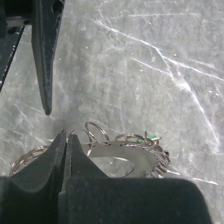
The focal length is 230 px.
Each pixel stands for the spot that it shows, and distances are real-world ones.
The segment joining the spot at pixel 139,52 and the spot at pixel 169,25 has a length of 59 mm.
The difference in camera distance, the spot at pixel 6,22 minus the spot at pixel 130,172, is -116 mm.
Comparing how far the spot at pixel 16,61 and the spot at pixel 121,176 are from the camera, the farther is the spot at pixel 16,61.
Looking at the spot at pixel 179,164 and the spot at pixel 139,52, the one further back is the spot at pixel 139,52.
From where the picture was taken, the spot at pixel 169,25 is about 344 mm away.
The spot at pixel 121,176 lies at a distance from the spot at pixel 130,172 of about 12 mm.
